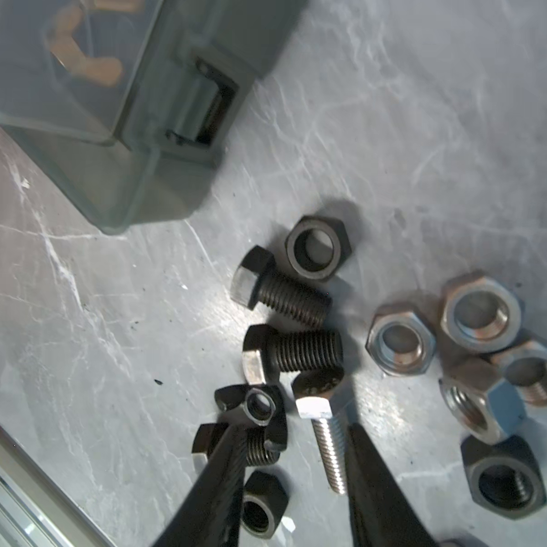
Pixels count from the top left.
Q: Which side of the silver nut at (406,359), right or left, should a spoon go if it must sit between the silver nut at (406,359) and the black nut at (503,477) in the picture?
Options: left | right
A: right
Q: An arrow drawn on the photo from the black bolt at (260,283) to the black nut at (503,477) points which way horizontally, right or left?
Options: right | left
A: right
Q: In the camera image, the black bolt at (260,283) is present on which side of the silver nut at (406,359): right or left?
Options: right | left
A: left
